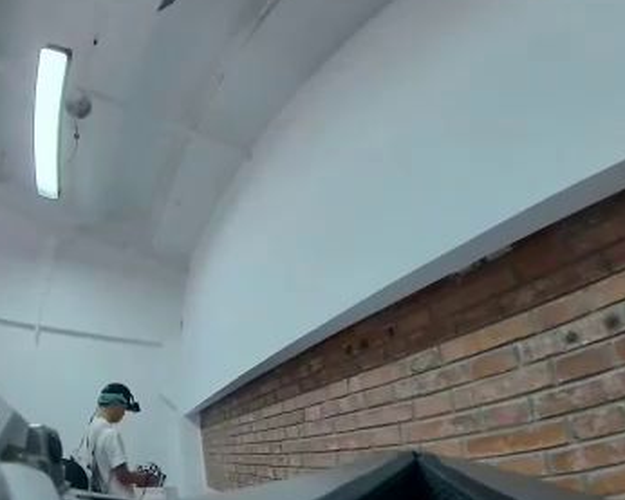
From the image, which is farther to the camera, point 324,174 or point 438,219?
point 324,174

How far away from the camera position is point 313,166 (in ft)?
3.935

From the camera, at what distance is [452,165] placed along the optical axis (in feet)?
1.886

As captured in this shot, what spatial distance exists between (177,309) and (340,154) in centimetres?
286.7

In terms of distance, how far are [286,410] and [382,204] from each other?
95.7 cm

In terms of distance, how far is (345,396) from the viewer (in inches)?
32.24

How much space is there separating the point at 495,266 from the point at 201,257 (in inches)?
108.02

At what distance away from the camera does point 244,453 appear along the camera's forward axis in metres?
1.401

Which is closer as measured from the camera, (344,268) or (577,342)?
(577,342)

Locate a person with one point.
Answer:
[111,439]

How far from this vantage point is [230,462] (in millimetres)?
1584

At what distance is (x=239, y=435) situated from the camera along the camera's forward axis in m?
1.513

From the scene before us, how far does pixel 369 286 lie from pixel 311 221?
0.441 metres

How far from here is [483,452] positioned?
1.298 feet

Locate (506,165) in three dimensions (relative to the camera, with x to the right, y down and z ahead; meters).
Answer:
(0.364, -0.192, 0.458)

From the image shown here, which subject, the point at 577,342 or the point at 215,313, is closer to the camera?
the point at 577,342

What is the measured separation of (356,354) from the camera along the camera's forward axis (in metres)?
0.833

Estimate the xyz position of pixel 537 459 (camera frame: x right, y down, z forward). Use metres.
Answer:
(0.408, 0.396, 0.297)
